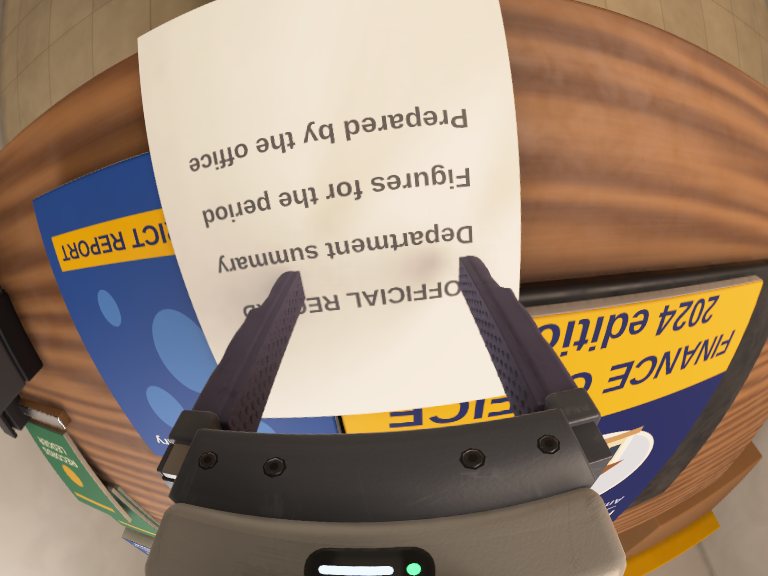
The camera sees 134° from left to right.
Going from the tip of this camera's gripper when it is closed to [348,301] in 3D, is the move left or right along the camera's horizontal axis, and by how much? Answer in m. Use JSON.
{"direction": "left", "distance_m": 0.020}

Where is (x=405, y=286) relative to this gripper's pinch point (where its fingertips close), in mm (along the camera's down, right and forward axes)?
(4, 15, 29)

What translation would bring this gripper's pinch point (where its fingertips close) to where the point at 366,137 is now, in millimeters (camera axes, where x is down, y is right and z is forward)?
(-74, -7, -7)

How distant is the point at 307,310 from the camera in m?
0.20

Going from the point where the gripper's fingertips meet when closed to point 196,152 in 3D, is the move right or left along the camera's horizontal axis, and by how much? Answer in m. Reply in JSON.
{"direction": "left", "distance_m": 0.108}

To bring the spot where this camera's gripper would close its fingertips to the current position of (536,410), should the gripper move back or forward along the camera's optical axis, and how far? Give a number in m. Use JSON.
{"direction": "back", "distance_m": 0.093}

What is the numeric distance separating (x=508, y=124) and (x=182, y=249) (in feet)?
0.69

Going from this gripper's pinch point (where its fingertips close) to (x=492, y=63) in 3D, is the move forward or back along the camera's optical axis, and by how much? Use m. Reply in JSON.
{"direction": "back", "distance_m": 0.025}

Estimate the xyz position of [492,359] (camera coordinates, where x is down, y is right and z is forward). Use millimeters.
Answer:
(26, 39, 112)

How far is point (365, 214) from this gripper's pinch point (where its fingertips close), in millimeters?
38

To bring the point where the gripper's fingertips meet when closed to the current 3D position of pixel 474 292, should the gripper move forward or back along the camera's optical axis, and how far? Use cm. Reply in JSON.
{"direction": "back", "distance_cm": 3.4}

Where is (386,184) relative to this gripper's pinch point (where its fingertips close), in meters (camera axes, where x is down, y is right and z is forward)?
(-0.051, 0.003, 0.004)

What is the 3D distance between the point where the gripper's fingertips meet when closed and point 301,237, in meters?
0.05

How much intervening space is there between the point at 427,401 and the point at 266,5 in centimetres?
28.3

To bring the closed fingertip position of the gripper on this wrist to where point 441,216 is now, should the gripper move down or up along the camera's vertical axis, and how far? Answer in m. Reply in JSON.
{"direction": "up", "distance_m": 0.035}

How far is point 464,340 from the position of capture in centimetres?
21.4

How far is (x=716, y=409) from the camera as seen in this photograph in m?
0.34

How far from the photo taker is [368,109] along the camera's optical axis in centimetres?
15.5

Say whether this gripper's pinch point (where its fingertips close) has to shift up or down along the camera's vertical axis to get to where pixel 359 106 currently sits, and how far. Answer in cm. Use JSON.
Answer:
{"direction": "up", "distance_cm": 9.0}

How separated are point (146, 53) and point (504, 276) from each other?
27.0 centimetres
